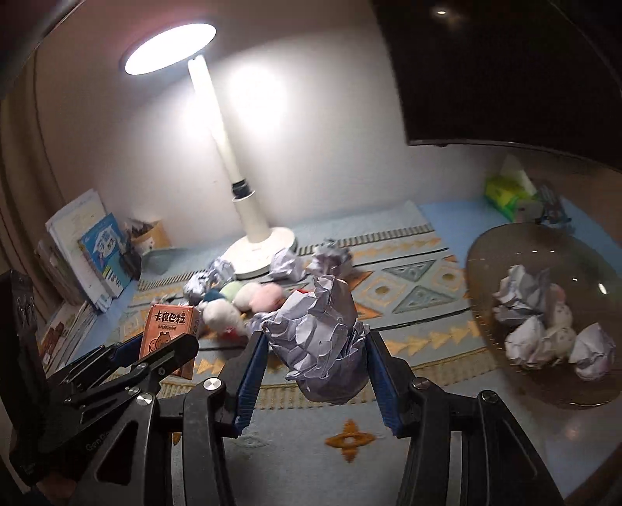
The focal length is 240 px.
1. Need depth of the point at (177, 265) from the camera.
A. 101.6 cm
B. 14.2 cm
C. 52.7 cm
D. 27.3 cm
C
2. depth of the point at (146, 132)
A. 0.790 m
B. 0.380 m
B
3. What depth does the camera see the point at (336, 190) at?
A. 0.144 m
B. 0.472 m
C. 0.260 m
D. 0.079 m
B
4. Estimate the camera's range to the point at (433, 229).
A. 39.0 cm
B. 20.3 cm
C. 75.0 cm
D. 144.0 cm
A
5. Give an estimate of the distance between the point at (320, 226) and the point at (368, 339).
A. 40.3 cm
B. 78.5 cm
A
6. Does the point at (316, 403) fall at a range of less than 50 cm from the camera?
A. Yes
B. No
A
